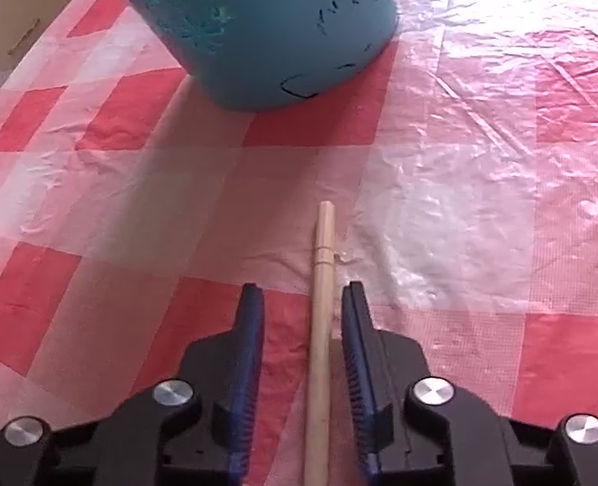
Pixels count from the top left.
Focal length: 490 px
- Which of these two is further from the camera: the surface at <476, 105>, the checked tablecloth at <584, 142>?
- The surface at <476, 105>
- Next, the distance between the surface at <99, 280> and the checked tablecloth at <584, 142>. Measure in centimetres.
- Around 17.6 cm
- How far from the camera would you say the surface at <89, 179> is, in centimetres?
- Around 21.6 cm
- Which one is closer to the lens, the surface at <99, 280> or the surface at <80, 1>, in this image?
- The surface at <99, 280>
- please estimate depth for the surface at <109, 271>
Measure in centimetres.
- Around 17.8 cm
- How far does the surface at <378, 130> lie from the point of view of this shot, in centimetres?
- Around 16.5 cm
